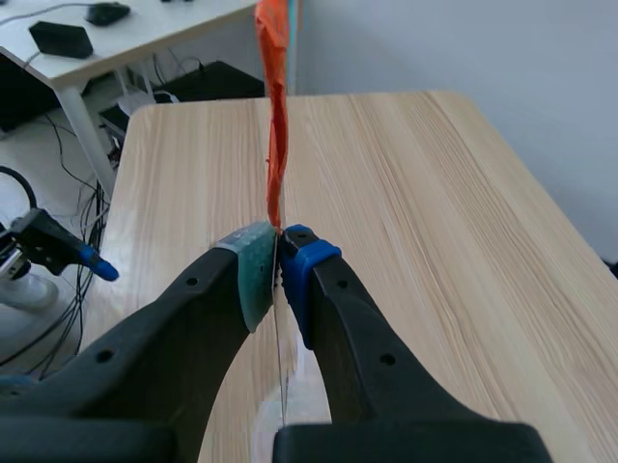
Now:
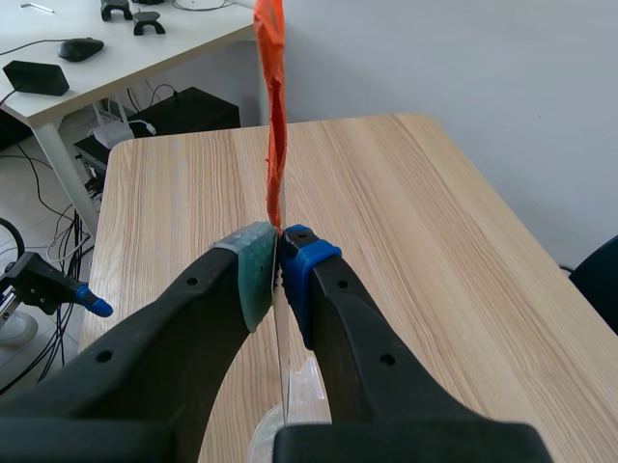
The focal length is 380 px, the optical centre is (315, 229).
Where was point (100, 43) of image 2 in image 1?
[126, 8]
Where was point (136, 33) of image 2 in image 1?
[163, 1]
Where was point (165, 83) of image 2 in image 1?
[191, 55]
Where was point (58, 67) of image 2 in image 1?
[82, 29]
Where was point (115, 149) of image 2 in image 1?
[135, 114]
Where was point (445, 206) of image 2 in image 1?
[477, 188]
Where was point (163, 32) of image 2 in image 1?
[190, 1]
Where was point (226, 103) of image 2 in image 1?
[251, 78]
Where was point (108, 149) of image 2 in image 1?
[130, 116]
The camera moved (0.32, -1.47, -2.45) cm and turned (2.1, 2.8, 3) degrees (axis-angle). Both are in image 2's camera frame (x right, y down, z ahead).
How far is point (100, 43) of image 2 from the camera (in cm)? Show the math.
Match in image 1: (126, 8)
Lens distortion: small
Without the rotation = (126, 8) rotated by (-2.1, -2.8, -3) degrees = (95, 31)
Parallax in y = 31 - 43 = -12 px
Pixels from centre = 31 - 229 = -198 px
Depth = (focal length × move down - pixels from centre × move ahead) / parallax = (380 × (-1.47) - (-198) × (-2.45)) / (-12) = (-558.6 - 485.1) / (-12) = -1043.7 / (-12) = 87.0 cm
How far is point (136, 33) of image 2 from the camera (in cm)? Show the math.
Match in image 1: (163, 1)
Lens distortion: small
Without the rotation = (163, 1) rotated by (-2.1, -2.8, -3) degrees = (133, 24)
Parallax in y = 24 - 33 = -9 px, too small to triangulate
Estimated depth ≈ 95.1 cm
